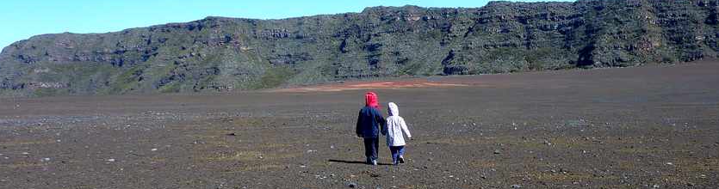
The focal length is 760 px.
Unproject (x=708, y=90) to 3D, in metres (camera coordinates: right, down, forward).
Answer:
(21.44, -0.24, 46.27)

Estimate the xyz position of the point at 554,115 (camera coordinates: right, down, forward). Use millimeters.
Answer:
(6935, 749, 26855)

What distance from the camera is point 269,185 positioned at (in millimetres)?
10916

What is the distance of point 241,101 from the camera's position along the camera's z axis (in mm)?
47507

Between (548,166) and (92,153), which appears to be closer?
(548,166)

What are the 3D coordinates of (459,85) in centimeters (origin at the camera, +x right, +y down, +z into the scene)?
(878, -79, 6672)

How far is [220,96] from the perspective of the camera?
56.1m

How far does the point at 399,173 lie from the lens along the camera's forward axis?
12.0 meters

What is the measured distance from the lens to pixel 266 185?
11011mm

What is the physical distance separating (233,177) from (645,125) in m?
13.6

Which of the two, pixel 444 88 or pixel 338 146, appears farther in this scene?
pixel 444 88

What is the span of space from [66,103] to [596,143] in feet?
128

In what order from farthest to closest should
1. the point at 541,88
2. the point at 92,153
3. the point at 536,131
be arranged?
the point at 541,88 > the point at 536,131 > the point at 92,153

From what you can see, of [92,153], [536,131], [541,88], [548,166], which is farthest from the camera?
[541,88]

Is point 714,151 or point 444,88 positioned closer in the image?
point 714,151

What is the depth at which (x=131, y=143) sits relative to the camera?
18.4 meters

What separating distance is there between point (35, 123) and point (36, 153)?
1236cm

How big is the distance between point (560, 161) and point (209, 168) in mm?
6016

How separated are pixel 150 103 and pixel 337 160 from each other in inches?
1354

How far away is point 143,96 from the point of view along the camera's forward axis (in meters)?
58.2

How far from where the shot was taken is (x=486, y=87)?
203 ft

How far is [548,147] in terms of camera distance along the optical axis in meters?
15.6

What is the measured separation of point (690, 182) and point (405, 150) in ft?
20.9
